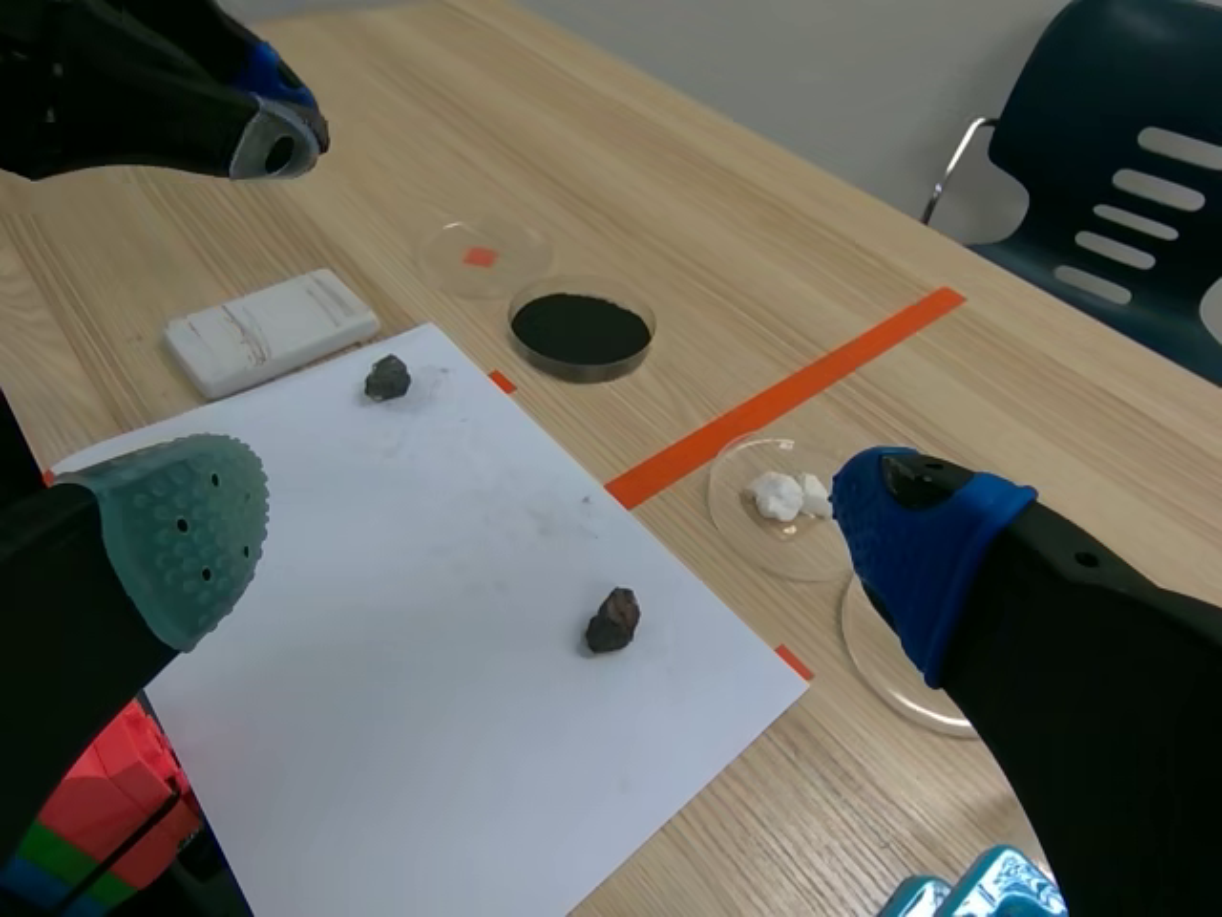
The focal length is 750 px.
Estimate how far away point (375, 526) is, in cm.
35.6
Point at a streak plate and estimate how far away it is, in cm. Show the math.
Location: (270, 331)
Opposite edges: (180, 364), (362, 301)
Size in pixels = sqrt((362 - 180)**2 + (364 - 301)**2) = 193 px
Physical size ~ 10.4 cm
Distance = focal length * physical size / size in pixels = 750 * 10.4 / 193 = 40.4 cm
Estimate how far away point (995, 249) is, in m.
1.12
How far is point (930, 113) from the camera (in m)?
1.15
